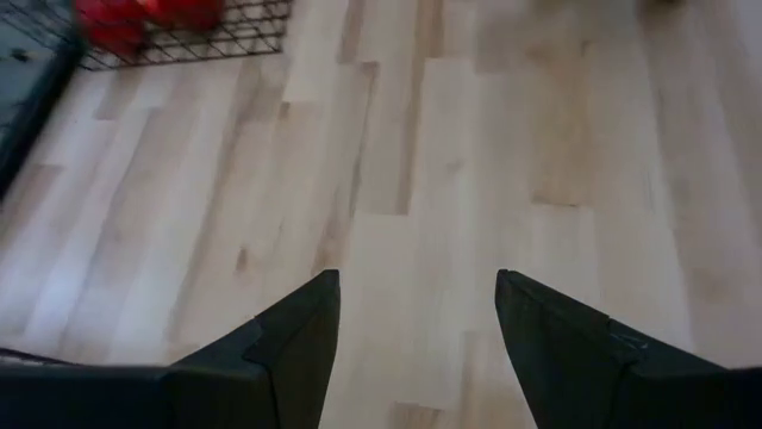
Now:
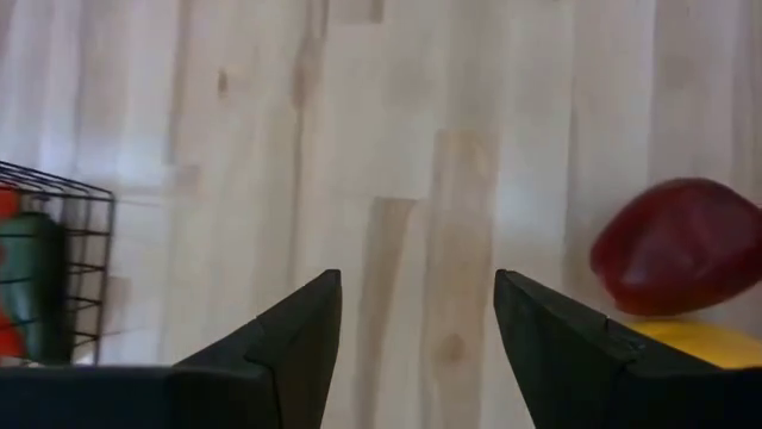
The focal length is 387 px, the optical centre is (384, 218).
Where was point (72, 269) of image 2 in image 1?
out of view
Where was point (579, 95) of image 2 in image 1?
[613, 298]
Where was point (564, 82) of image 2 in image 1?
[596, 284]
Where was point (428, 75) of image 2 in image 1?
[454, 267]
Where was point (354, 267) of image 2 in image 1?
out of view
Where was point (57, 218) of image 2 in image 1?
hidden
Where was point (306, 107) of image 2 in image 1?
hidden
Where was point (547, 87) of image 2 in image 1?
[578, 288]
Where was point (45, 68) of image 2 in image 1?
[69, 230]
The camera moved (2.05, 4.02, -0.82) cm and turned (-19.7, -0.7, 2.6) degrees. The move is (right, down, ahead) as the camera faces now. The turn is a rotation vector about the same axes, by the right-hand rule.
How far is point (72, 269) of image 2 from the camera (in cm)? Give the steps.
Match in image 1: out of view, so can't triangulate
Estimated depth ~ 32.5 cm
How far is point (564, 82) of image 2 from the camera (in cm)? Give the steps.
Match in image 1: (596, 284)
Lens distortion: small
With the camera's turn undone = (596, 284) rotated by (19.7, 0.7, -2.6) degrees = (603, 140)
Shift in y = 140 - 82 = 58 px
Pixels from centre = 140 - 218 = -78 px
Depth = (focal length * move down - pixels from centre * move ahead) / shift = (387 * 4.02 - (-78) * (-0.82)) / 58 = (1555.74 - 63.96) / 58 = 1491.78 / 58 = 25.7 cm
